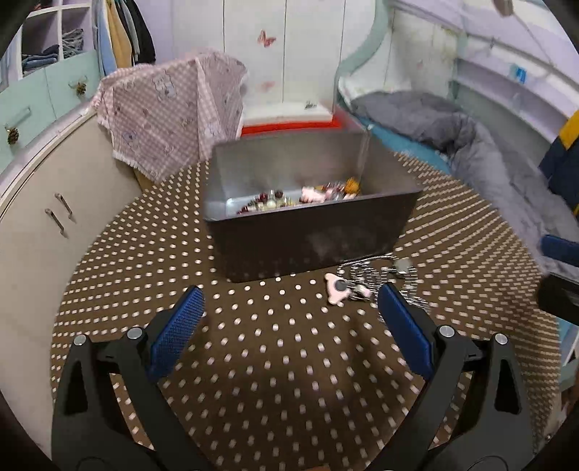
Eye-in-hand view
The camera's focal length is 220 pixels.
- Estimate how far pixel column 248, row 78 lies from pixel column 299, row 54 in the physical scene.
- I get 382 mm.
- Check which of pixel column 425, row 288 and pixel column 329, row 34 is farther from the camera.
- Pixel column 329, row 34 is more distant.
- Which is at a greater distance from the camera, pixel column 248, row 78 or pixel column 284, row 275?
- I'd go with pixel column 248, row 78.
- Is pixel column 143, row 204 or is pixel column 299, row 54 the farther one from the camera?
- Pixel column 299, row 54 is the farther one.
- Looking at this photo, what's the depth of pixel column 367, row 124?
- It's about 1106 mm away.
